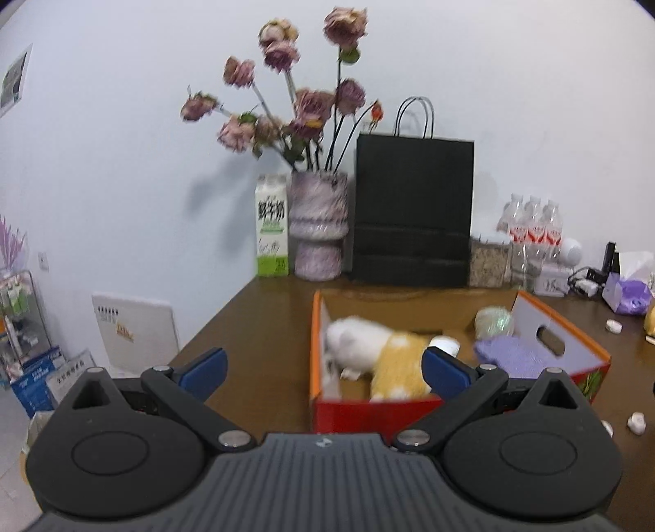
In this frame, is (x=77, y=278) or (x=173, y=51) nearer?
(x=173, y=51)

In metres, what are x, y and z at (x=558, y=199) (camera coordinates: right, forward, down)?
(0.644, 0.645, -0.206)

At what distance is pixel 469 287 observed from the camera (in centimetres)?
65.4

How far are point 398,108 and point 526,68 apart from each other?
413mm

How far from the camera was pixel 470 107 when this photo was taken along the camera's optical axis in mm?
621

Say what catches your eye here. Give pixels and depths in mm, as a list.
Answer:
- white-and-yellow plush toy (381, 360): 298 mm
- black paper bag (414, 212): 621 mm
- green-and-white carton (271, 228): 686 mm
- open red cardboard box (369, 413): 209 mm
- brown counter (262, 327): 472 mm
- pale green yarn ball (494, 321): 377 mm

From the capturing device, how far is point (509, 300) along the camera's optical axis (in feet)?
1.421

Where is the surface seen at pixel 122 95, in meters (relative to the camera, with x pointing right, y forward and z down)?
(-0.673, 0.717, -0.595)

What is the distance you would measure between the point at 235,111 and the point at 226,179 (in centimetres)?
19.2

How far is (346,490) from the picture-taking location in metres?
0.044

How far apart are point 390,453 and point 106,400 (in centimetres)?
8.0

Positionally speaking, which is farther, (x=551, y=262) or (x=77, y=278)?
(x=77, y=278)

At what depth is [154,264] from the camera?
2.876 feet

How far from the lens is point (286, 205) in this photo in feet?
2.214

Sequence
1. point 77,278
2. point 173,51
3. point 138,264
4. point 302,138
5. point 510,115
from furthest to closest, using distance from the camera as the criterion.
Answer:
point 77,278, point 138,264, point 173,51, point 510,115, point 302,138

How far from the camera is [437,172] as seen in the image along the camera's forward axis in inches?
23.16

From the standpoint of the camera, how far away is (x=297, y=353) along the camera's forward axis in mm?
404

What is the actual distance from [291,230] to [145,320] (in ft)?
2.214
